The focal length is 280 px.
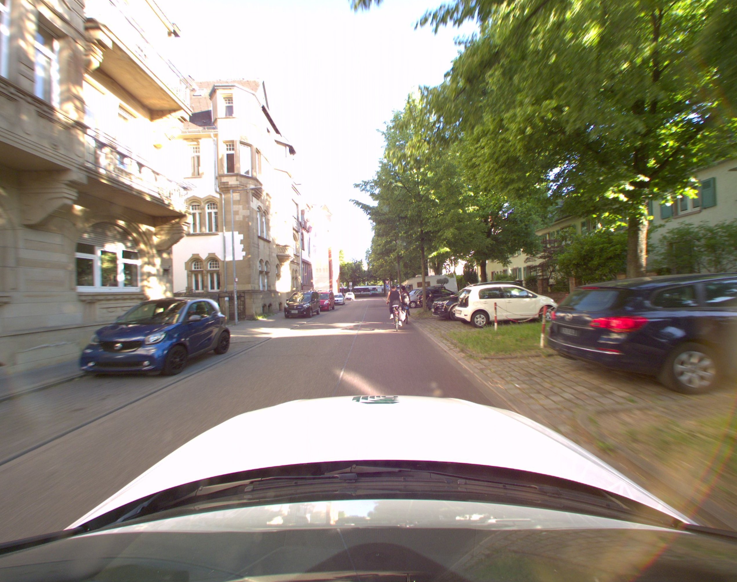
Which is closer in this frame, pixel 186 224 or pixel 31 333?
pixel 31 333

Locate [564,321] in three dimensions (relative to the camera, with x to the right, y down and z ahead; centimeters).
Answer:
(316, 48, 450)

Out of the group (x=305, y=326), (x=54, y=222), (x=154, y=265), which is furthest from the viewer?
(x=305, y=326)

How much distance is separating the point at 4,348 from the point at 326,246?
4859 centimetres

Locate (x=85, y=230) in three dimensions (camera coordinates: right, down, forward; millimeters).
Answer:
(-7459, -1585, 7465)

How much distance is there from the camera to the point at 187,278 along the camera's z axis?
17452 millimetres

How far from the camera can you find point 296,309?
17.6 metres

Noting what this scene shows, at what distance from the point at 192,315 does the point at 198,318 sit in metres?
0.17

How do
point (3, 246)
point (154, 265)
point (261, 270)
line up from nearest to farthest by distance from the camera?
point (3, 246)
point (154, 265)
point (261, 270)

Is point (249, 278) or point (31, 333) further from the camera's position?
point (249, 278)

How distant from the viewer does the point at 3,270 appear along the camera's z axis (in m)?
5.81

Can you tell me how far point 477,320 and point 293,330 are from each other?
7.41 m

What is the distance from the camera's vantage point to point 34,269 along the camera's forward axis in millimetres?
6220

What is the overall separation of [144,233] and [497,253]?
2141 cm

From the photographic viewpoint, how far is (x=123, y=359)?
5376 millimetres

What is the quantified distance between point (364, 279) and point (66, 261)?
71161 millimetres

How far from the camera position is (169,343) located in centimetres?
563

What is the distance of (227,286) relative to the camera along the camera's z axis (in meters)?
17.3

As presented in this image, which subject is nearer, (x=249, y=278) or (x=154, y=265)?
(x=154, y=265)

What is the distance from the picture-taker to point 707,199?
13.3 meters

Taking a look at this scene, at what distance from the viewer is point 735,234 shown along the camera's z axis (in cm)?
1030

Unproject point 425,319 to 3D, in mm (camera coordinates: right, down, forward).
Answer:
(2885, 1396, 14148)

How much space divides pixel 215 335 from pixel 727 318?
30.4ft
